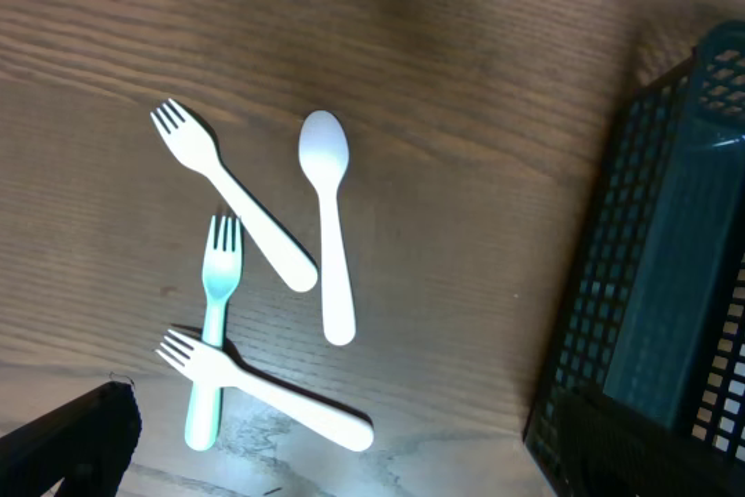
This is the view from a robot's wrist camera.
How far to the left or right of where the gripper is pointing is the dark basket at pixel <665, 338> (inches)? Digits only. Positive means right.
9.2
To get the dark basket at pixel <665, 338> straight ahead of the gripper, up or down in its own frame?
down
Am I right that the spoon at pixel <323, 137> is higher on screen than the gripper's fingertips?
yes
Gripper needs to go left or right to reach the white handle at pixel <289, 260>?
left
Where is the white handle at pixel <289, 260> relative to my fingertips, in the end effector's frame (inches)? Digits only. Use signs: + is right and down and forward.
(-1.4, 2.7, 7.9)
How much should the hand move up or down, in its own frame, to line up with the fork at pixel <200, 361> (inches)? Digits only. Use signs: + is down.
5.0
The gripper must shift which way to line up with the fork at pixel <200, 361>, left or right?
left
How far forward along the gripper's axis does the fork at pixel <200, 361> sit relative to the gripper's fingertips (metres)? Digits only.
0.166
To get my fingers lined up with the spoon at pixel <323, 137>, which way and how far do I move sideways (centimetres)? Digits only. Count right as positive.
-1.1
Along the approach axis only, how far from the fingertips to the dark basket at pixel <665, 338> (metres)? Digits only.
0.188
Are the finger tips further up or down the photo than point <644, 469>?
up
